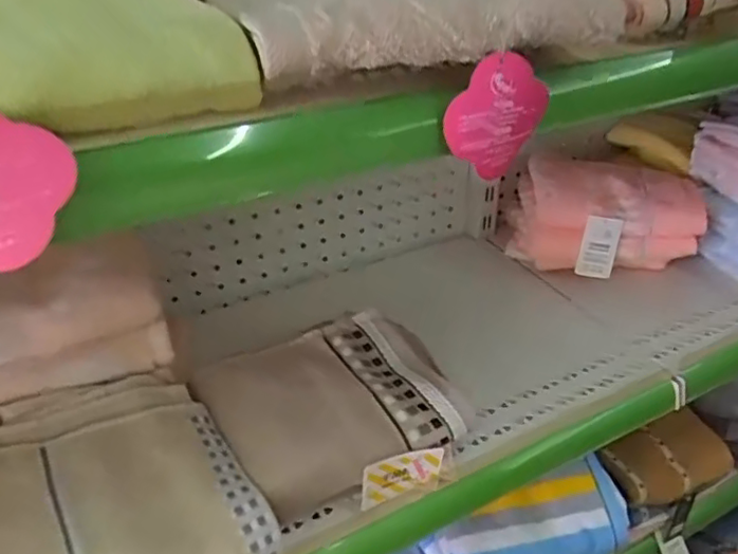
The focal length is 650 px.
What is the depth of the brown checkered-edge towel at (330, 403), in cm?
53.5
